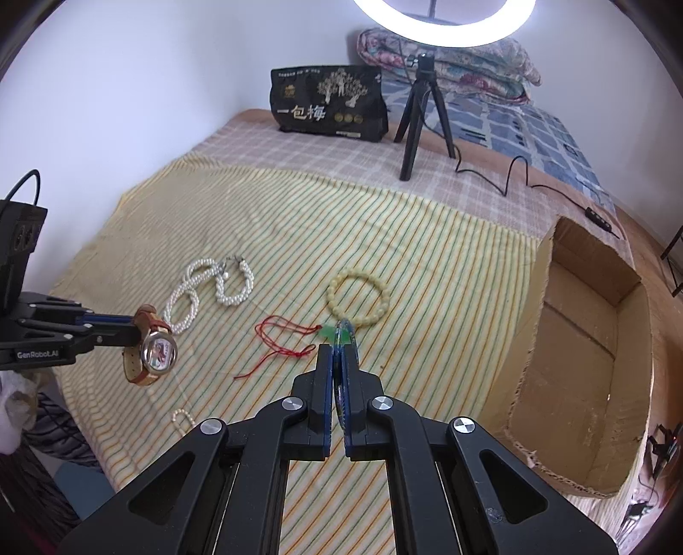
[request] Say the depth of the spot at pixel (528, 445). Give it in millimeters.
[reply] About 142 millimeters from the camera.
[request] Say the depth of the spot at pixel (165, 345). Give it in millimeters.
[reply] About 152 millimeters from the camera.
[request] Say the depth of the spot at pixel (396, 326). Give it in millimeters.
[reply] About 223 millimeters from the camera.
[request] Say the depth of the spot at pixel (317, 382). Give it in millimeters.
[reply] About 90 millimeters from the camera.
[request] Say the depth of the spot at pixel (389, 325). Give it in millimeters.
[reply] About 224 millimeters from the camera.
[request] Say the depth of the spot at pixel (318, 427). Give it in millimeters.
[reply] About 71 millimeters from the camera.
